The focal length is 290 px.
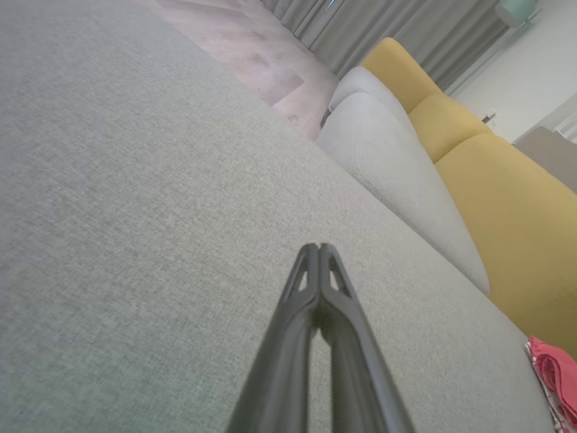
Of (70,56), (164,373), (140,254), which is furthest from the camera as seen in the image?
(70,56)

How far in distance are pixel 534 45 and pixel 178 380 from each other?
3.175 m

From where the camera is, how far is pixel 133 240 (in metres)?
0.160

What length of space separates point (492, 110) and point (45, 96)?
2570 millimetres

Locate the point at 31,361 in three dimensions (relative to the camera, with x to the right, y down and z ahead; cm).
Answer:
(-9.6, 5.4, 11.1)

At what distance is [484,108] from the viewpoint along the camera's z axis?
215.8 cm

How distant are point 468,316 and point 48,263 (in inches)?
16.63

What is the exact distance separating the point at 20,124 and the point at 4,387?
0.131 metres

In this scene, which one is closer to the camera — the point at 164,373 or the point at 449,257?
the point at 164,373

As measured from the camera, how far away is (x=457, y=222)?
33.36 inches

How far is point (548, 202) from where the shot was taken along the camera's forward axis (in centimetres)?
81.9

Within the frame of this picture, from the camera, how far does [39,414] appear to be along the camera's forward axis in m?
0.103

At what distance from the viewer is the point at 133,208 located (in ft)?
0.561

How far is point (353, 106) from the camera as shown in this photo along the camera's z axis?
3.992 ft

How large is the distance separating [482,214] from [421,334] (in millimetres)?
960

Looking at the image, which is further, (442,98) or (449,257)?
(442,98)

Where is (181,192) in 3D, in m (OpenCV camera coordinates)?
(-0.069, -0.015, 0.198)

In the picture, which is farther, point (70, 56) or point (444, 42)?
point (444, 42)

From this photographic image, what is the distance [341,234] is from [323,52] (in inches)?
138.71

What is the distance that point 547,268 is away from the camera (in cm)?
68.6

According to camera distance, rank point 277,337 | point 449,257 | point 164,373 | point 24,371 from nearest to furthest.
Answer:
point 277,337 < point 24,371 < point 164,373 < point 449,257

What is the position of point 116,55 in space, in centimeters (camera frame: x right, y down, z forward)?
(-14.3, -13.5, 25.9)

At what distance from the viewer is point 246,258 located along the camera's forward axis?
7.68 inches
